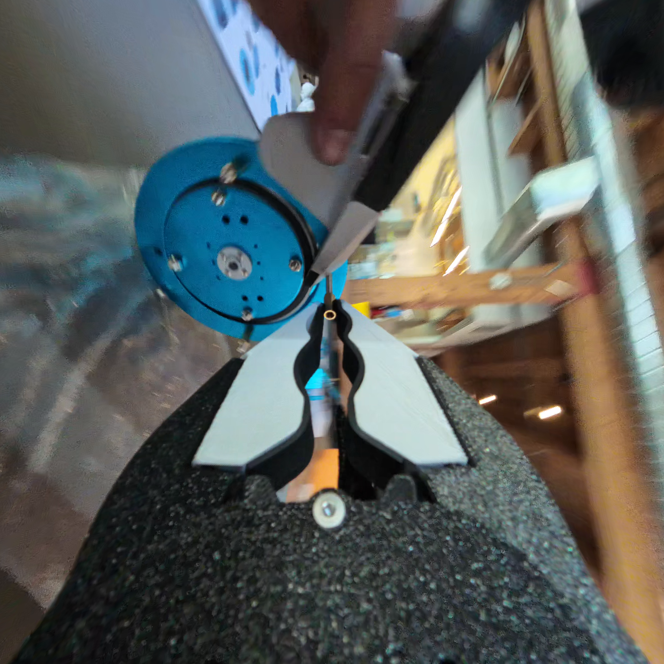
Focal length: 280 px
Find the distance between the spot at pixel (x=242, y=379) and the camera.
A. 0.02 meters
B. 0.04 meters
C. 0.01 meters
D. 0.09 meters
D
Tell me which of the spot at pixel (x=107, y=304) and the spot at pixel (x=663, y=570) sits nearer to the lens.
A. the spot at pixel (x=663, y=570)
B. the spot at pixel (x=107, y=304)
B
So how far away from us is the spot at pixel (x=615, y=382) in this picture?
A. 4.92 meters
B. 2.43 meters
B
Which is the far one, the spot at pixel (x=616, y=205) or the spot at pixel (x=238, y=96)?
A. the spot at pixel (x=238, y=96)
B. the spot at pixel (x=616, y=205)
B
